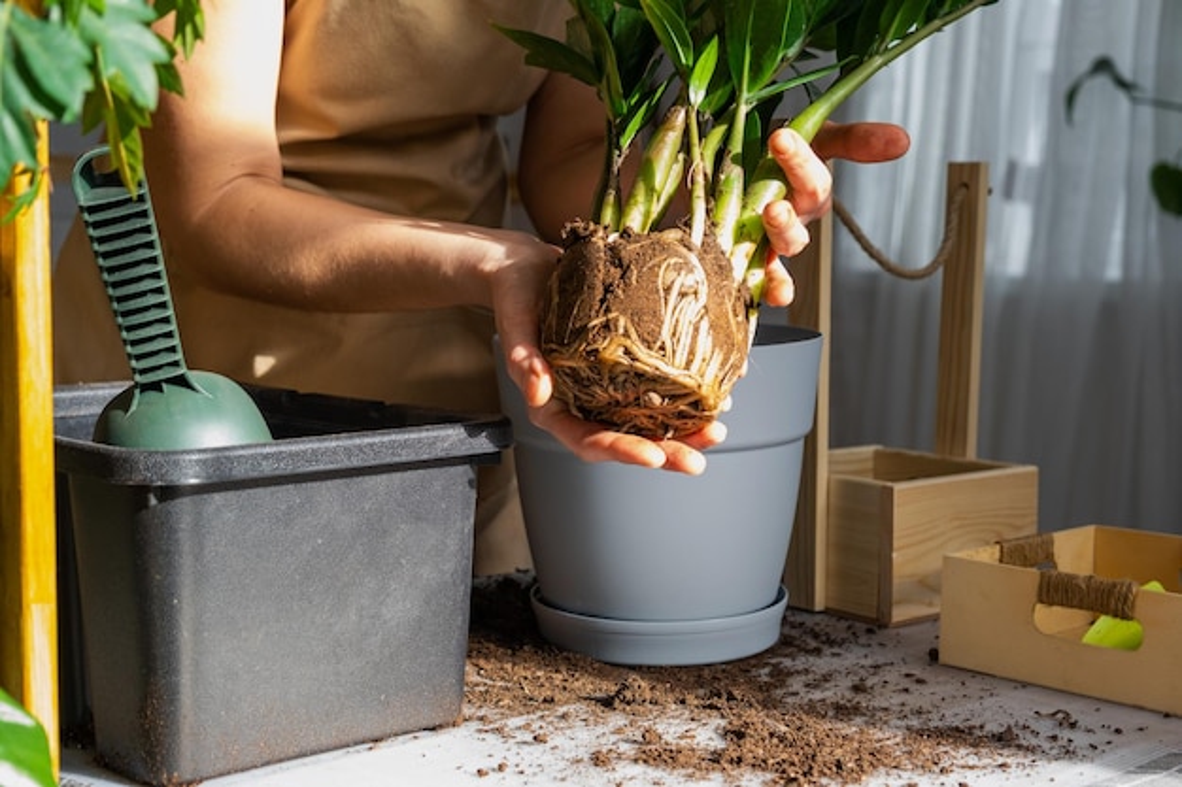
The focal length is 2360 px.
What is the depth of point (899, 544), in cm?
182.4
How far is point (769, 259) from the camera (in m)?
1.568
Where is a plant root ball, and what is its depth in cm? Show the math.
Position in the image: (644, 329)
Opposite edges: (567, 227), (712, 419)
Apparent span = √((712 − 567)² + (419 − 227)²) = 241 px
True span ≈ 14.8 cm
Depth = focal length × true span ÷ apparent span = 2360 × 14.8 ÷ 241 = 144.9 cm
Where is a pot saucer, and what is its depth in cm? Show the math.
Position in the image: (661, 635)
Opposite edges: (542, 635), (778, 636)
Apparent span = √((778 − 542)² + (636 − 635)²) = 236 px
True span ≈ 16.7 cm
Depth = focal length × true span ÷ apparent span = 2360 × 16.7 ÷ 236 = 167.0 cm
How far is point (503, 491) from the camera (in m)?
2.054
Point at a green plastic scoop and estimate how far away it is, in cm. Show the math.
Position in the image: (153, 333)
Opposite edges: (89, 151), (195, 446)
Apparent span = √((195 − 89)² + (446 − 151)²) = 313 px
True span ≈ 18.3 cm
Depth = focal length × true span ÷ apparent span = 2360 × 18.3 ÷ 313 = 138.0 cm
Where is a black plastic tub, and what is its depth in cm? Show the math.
Position in the image: (270, 580)
Opposite edges: (85, 648), (508, 444)
Apparent span = √((508 − 85)² + (648 − 444)²) = 470 px
True span ≈ 27.9 cm
Depth = focal length × true span ÷ apparent span = 2360 × 27.9 ÷ 470 = 140.1 cm
